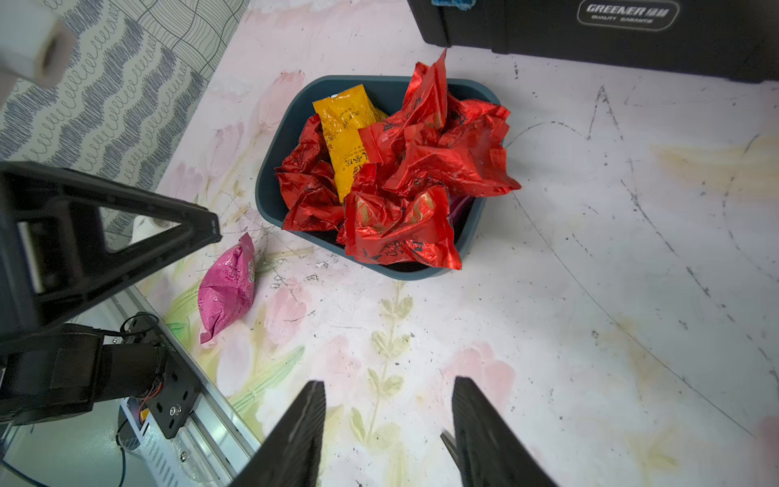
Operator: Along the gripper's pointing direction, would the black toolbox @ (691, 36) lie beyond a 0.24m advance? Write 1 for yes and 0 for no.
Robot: 0
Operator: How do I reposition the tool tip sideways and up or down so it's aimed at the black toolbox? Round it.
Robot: right 0.21m, up 0.12m
